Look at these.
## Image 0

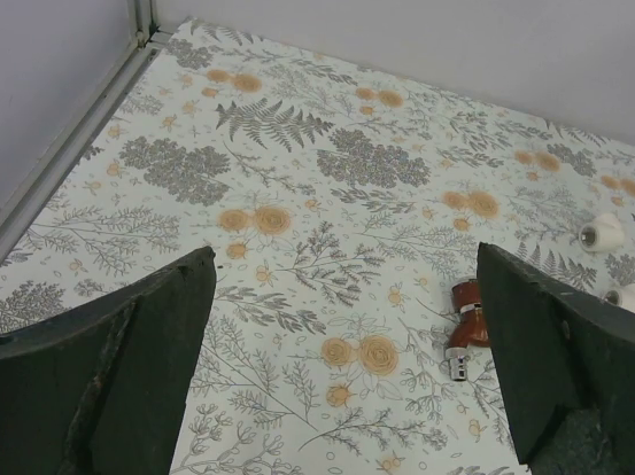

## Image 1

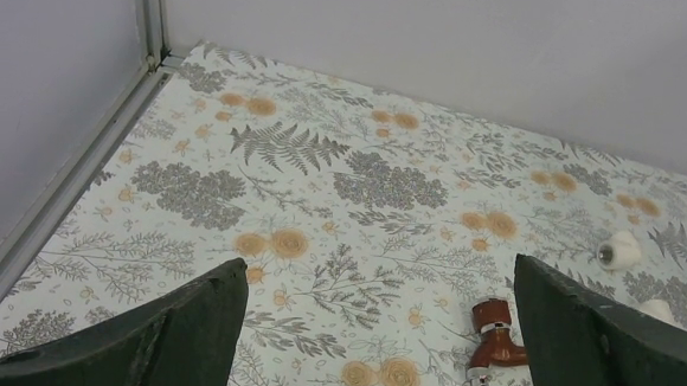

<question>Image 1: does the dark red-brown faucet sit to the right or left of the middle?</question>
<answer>Right</answer>
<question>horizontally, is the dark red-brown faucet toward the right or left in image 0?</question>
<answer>Right</answer>
